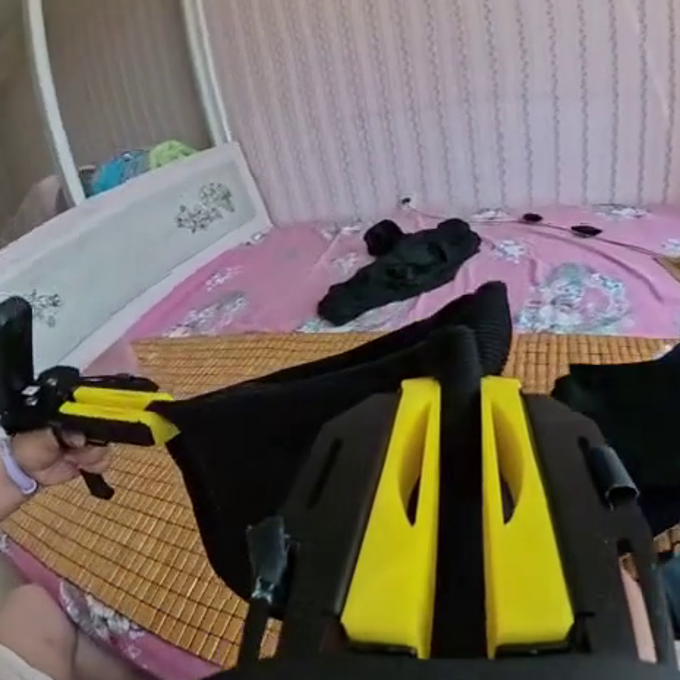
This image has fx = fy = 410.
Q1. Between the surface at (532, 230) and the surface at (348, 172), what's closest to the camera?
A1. The surface at (532, 230)

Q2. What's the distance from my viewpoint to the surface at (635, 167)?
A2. Around 135 cm

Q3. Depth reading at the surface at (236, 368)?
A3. Around 107 cm

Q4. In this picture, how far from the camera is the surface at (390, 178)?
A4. Around 188 cm

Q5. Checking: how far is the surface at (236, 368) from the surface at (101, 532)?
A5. Around 51 cm

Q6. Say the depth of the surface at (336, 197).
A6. Around 204 cm

